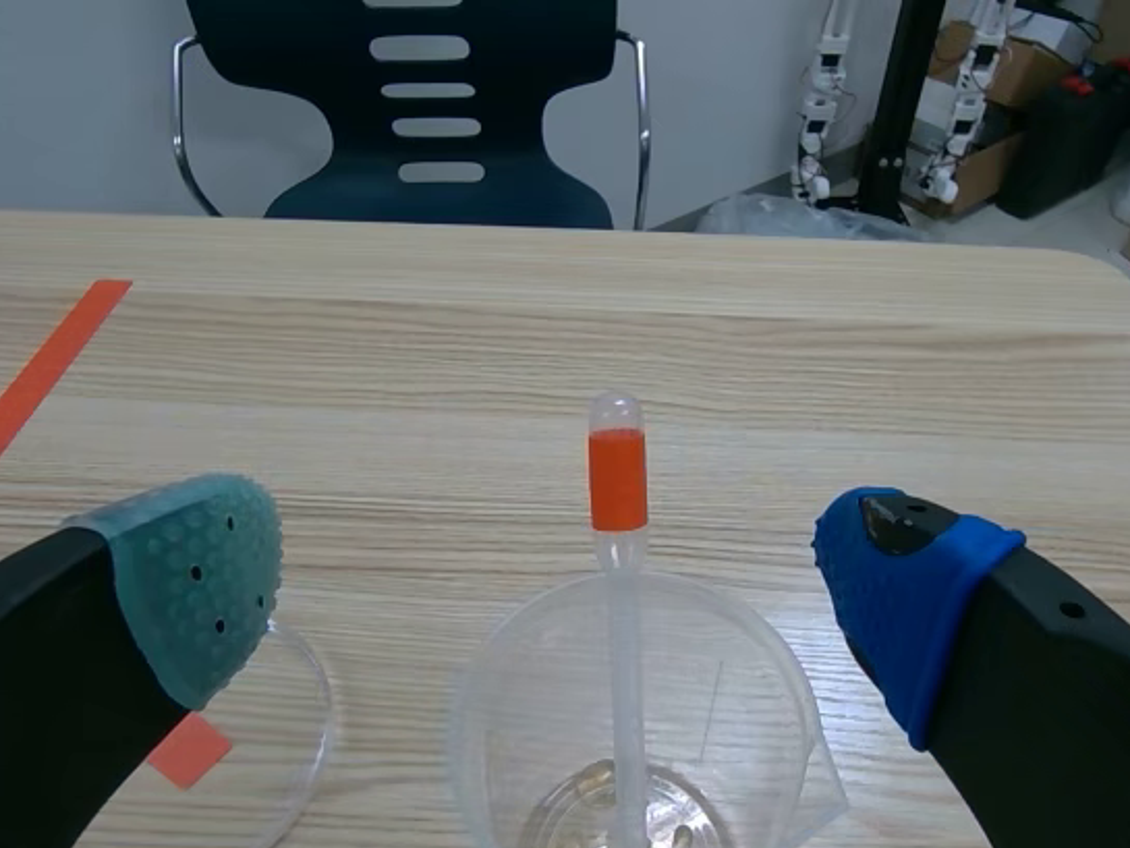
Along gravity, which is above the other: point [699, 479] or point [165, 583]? Point [165, 583]
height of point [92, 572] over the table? About 17.8 cm
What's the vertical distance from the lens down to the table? About 25.1 cm
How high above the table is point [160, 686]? About 15.9 cm
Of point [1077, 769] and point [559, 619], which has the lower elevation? Point [559, 619]
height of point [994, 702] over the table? About 16.9 cm
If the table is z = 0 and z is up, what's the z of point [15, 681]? About 17.9 cm
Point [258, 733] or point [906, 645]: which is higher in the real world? Point [906, 645]
